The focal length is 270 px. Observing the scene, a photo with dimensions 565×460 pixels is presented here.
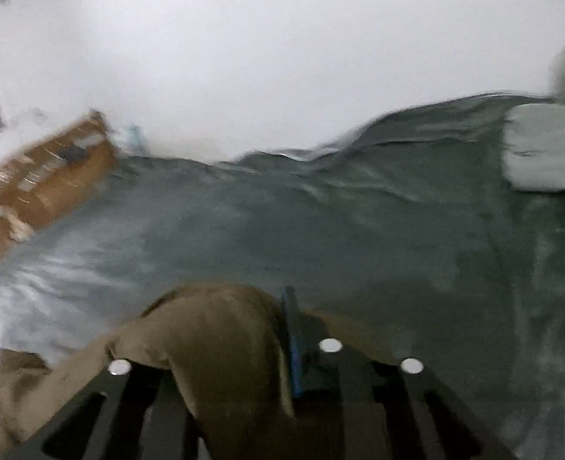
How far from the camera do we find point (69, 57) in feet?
3.986

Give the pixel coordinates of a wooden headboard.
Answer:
(21, 195)

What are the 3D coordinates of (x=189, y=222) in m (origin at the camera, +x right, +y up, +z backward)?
(-0.212, 0.017, -0.590)

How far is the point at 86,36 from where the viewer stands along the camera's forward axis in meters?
1.040

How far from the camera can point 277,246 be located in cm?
43.4

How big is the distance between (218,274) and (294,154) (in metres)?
0.425

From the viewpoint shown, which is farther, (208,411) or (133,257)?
(133,257)

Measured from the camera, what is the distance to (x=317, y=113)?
0.717 meters

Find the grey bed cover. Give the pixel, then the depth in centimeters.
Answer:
(348, 235), 40.6 centimeters

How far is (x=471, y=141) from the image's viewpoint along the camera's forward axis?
51.3cm

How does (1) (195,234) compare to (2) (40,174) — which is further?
(2) (40,174)

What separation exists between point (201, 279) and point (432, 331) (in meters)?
0.345

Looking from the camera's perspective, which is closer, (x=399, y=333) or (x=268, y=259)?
(x=399, y=333)

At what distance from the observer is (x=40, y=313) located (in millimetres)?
466

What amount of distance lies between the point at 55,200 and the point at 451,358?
1954 mm

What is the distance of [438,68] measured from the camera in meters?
0.466

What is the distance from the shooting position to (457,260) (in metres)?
0.298

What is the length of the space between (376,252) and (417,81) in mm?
460

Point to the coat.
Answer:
[217,338]

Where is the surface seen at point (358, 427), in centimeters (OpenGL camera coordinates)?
(1.9, -4.6, -4.9)
